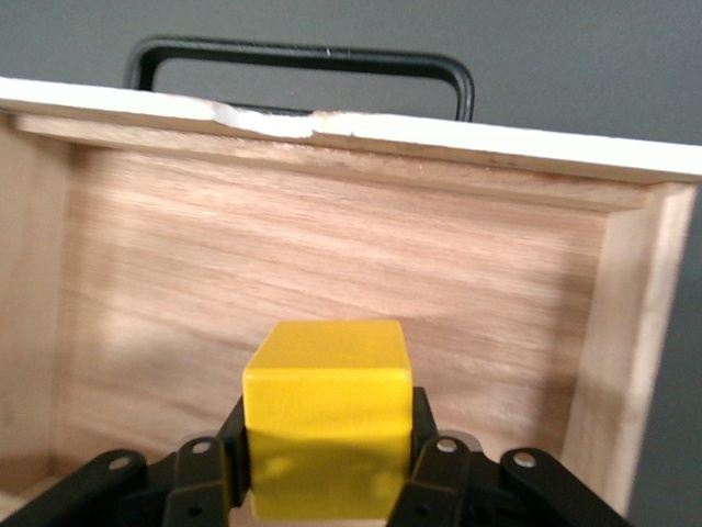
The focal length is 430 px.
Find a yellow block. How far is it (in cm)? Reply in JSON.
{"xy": [327, 384], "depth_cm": 11.5}
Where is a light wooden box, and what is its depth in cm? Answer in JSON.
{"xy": [171, 225], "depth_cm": 23.8}
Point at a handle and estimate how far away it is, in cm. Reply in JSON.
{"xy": [155, 49], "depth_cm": 19.9}
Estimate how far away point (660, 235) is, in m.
0.158
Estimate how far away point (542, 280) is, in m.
0.209
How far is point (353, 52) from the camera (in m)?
0.184
